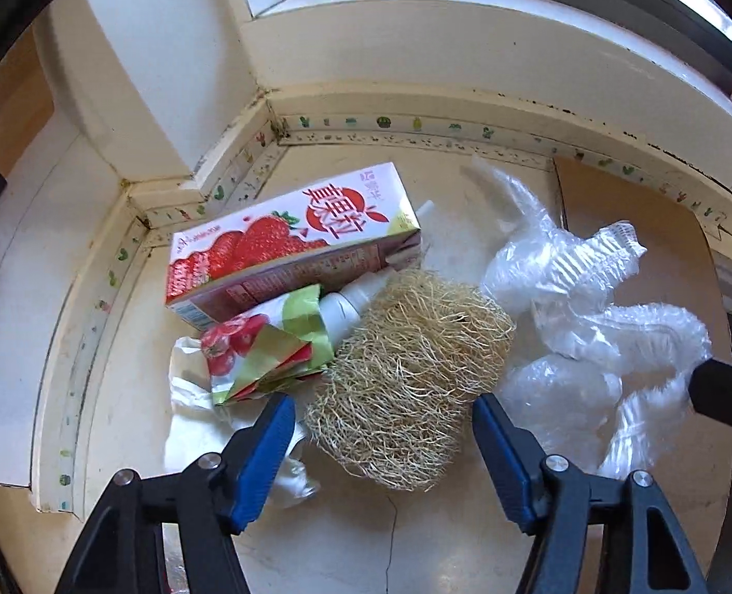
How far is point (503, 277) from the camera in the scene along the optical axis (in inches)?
5.09

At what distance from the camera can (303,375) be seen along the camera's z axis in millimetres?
128

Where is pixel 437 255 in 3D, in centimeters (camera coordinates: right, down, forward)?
(4.0, -2.4, 18.0)

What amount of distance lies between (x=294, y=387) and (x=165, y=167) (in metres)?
0.178

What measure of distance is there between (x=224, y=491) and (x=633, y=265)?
6.70 inches

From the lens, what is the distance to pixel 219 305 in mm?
155

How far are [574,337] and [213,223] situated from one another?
18.6cm

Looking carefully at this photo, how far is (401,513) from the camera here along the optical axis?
12.5cm

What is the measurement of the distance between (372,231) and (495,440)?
10.2 centimetres

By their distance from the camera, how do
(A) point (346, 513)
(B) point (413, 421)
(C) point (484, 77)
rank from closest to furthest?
1. (B) point (413, 421)
2. (A) point (346, 513)
3. (C) point (484, 77)

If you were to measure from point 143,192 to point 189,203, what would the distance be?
51mm

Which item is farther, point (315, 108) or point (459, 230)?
point (315, 108)

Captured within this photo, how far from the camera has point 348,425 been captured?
0.353 ft

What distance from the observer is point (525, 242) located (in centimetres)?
13.6

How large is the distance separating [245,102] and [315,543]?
29.9cm

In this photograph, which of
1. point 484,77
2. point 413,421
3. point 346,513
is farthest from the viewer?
point 484,77

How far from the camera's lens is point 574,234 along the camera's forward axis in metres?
0.166

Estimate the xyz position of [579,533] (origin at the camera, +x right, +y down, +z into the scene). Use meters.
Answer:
(0.044, 0.048, 0.041)

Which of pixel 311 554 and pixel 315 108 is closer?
pixel 311 554

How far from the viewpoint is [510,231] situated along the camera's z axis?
17.5 cm

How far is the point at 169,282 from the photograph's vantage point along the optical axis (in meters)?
0.151

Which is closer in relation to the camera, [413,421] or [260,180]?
[413,421]

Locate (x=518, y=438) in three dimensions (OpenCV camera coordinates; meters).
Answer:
(0.043, 0.040, 0.077)
